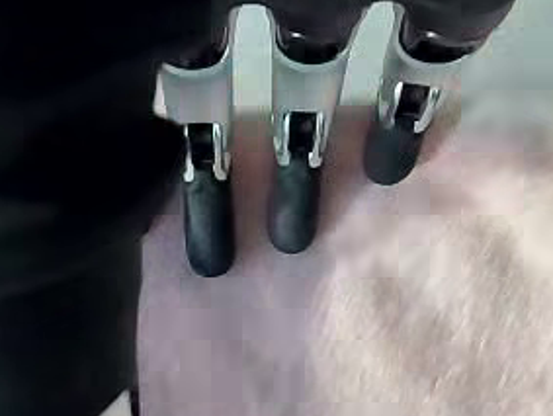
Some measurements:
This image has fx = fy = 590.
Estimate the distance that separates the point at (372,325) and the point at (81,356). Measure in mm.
141 mm
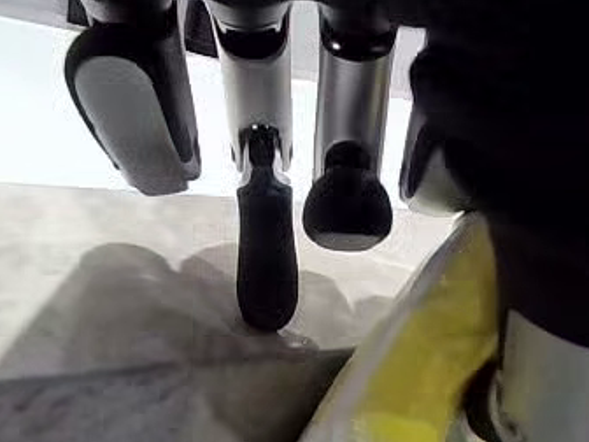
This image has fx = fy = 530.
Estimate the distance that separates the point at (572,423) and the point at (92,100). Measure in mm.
98 mm
